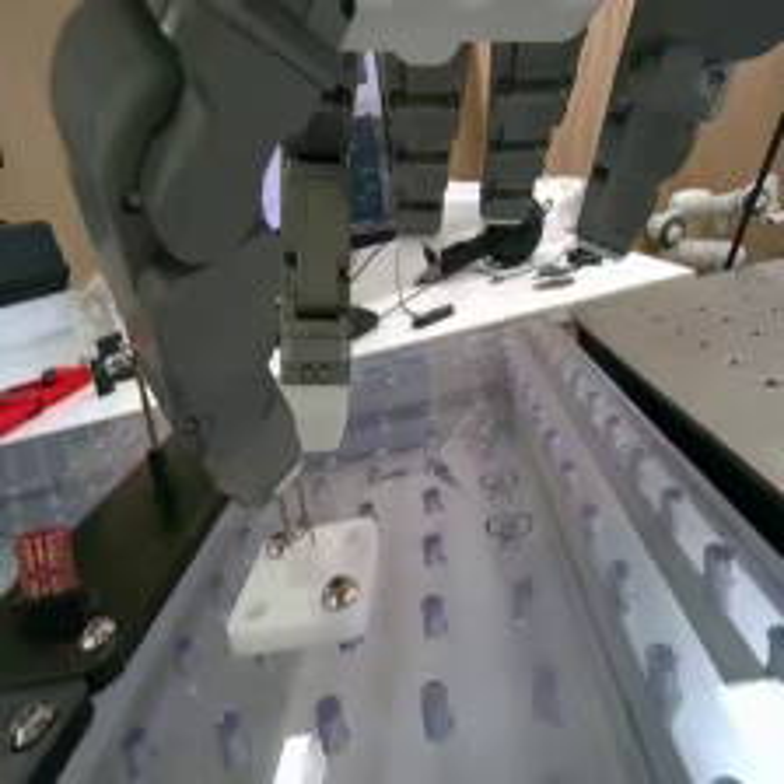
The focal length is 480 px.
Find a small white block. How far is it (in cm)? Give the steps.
Position in the image: (278, 607)
Edge pixels: (239, 600), (374, 575)
Size in pixels = √((374 - 239)² + (600 - 575)²) = 137 px
True size ≈ 4.0 cm
Depth = focal length · true size / size in pixels = 480 · 4.0 / 137 = 14.0 cm
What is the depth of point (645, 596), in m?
0.12
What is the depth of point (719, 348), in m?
0.23
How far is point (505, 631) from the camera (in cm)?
11.9
